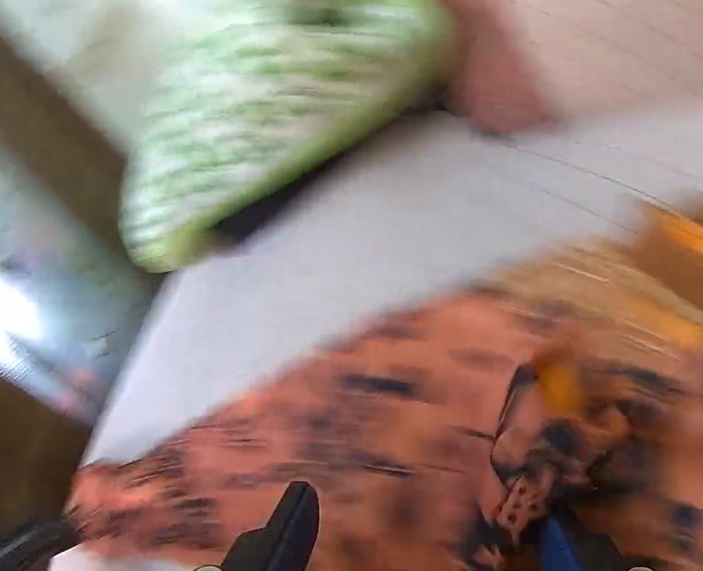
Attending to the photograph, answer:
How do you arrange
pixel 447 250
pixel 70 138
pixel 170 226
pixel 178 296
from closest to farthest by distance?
pixel 447 250 < pixel 170 226 < pixel 178 296 < pixel 70 138

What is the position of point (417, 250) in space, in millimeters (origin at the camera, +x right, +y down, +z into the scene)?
(52, -29, 355)

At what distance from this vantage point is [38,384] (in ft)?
2.602

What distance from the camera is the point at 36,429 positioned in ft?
2.503

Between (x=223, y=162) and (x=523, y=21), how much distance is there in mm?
314

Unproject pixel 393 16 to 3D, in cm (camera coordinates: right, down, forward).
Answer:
(2.6, -22.9, 32.8)

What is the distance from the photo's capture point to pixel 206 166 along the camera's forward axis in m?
0.452

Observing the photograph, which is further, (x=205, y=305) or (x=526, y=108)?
(x=205, y=305)

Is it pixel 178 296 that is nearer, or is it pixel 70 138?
pixel 178 296

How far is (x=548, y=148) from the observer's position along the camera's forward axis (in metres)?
0.365

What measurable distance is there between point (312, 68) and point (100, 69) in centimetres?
100.8

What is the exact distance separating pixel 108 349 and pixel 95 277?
17.2 cm

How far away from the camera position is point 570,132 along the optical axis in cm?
36.4

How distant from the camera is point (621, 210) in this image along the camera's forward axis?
0.848ft

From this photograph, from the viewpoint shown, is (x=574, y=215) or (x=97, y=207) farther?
(x=97, y=207)

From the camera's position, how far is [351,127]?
0.382m

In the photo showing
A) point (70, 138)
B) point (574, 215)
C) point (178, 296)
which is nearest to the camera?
point (574, 215)

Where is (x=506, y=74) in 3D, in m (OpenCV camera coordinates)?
(0.135, -0.204, 0.370)

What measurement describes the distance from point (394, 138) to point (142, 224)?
0.349 meters

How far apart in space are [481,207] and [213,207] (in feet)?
0.974

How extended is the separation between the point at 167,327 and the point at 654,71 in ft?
2.130

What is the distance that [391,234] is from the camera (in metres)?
0.390

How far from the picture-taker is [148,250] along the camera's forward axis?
58.7 centimetres
